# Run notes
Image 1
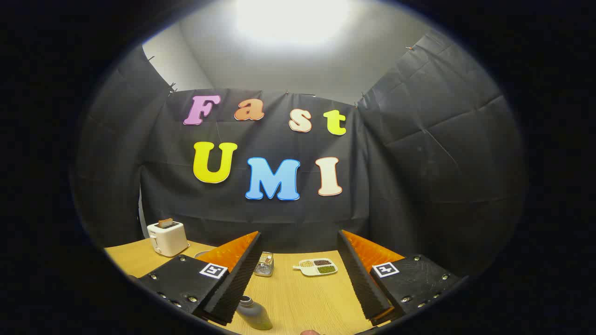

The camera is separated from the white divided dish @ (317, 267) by 52.7 cm.
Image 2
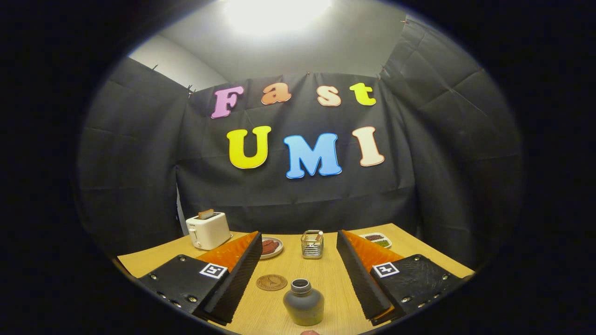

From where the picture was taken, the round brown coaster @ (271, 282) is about 31.4 cm away.
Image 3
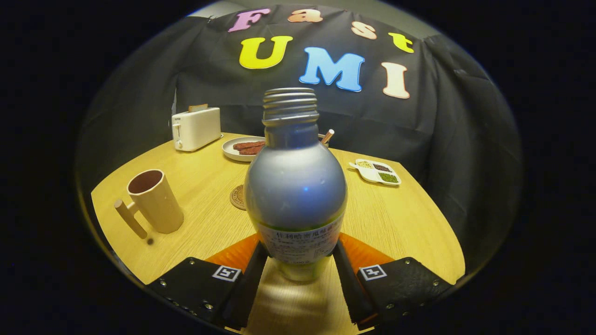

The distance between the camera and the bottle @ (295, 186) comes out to 7.1 cm.
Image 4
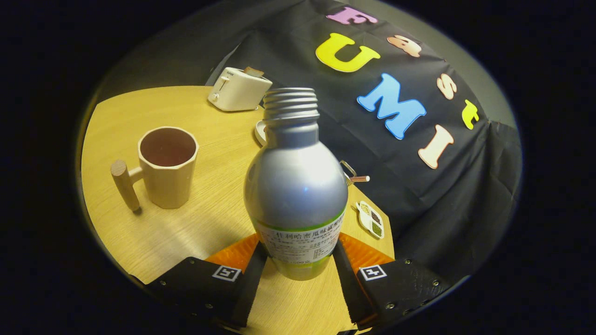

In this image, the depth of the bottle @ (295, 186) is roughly 7.0 cm.
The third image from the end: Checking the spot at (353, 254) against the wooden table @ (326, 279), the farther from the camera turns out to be the wooden table @ (326, 279).
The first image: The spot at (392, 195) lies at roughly 69.2 cm from the camera.
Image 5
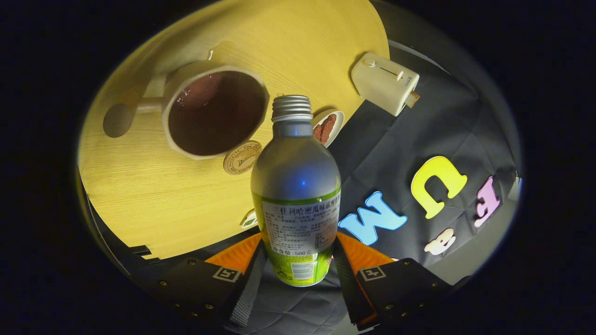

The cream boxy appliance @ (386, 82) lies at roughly 26.0 cm from the camera.
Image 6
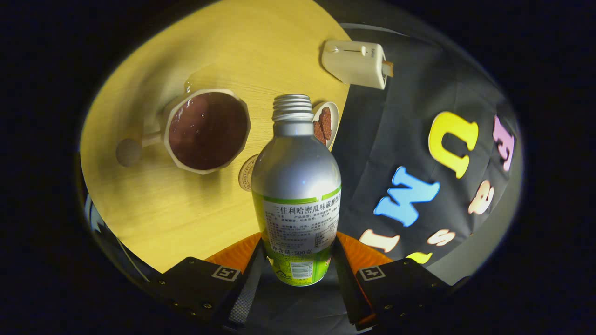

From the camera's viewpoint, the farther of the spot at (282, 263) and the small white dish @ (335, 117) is the small white dish @ (335, 117).
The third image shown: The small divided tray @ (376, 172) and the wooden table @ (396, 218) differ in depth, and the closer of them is the wooden table.
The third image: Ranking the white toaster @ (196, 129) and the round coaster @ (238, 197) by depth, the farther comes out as the white toaster.
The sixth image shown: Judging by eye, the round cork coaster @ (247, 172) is 32.7 cm from the camera.
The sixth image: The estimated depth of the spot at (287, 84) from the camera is 29.9 cm.
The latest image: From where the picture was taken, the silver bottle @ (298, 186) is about 8.1 cm away.
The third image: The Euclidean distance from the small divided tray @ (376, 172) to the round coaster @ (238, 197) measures 40.7 cm.
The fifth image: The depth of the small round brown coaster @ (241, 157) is 32.5 cm.
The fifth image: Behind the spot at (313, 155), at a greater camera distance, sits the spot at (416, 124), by 46.1 cm.
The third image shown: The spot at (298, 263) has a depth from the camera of 9.9 cm.
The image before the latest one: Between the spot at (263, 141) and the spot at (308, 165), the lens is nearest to the spot at (308, 165).
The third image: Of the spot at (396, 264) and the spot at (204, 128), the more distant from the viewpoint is the spot at (204, 128).
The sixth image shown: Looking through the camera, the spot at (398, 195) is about 67.3 cm away.
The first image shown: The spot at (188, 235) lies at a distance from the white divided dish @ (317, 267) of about 84.2 cm.
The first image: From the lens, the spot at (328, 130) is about 107.3 cm away.
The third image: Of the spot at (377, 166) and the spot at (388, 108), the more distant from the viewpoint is the spot at (388, 108).
